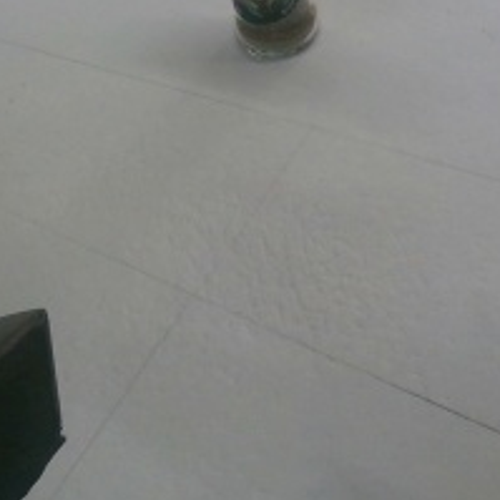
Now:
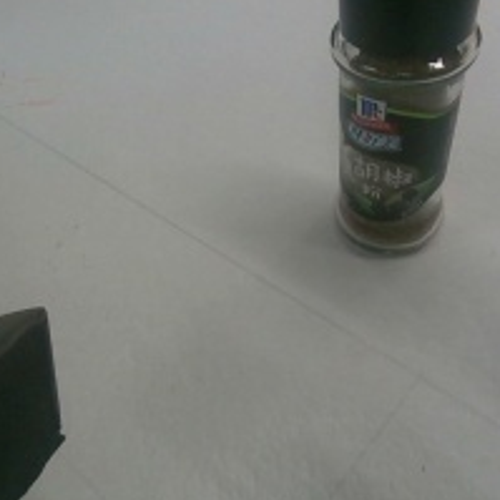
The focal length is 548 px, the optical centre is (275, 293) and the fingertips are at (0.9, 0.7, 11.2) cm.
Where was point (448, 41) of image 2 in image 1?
out of view
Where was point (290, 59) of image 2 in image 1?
out of view
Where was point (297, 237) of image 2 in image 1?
[208, 59]
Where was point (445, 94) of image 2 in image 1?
out of view
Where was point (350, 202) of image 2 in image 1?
[241, 12]
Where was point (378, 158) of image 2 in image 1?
out of view
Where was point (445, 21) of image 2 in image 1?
out of view
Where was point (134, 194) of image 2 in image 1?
[68, 55]
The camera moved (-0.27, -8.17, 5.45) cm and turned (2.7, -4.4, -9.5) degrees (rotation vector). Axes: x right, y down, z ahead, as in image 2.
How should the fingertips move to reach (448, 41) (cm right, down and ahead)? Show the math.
Same point in image 1: out of view, so can't triangulate
Depth by eye ~ 14.3 cm
Right of the camera = (x - centre x) * depth / focal length = (448 - 275) * 14.3 / 548 = 4.5 cm
Down from the camera = (y - centre y) * depth / focal length = (41 - 293) * 14.3 / 548 = -6.6 cm
From the fingertips = (right, down, depth) - fingertips = (4.5, -6.6, 14.3) - (0.9, 0.7, 11.2) = (3.6, -7.3, 3.1) cm
Between the fingers? no
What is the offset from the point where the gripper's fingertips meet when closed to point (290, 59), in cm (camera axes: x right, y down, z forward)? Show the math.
Same point in image 1: out of view, so can't triangulate
Depth by eye ~ 29.2 cm
Right of the camera = (x - centre x) * depth / focal length = (290 - 275) * 29.2 / 548 = 0.8 cm
Down from the camera = (y - centre y) * depth / focal length = (59 - 293) * 29.2 / 548 = -12.5 cm
From the fingertips = (right, down, depth) - fingertips = (0.8, -12.5, 29.2) - (0.9, 0.7, 11.2) = (-0.1, -13.2, 18.0) cm
Between the fingers? no
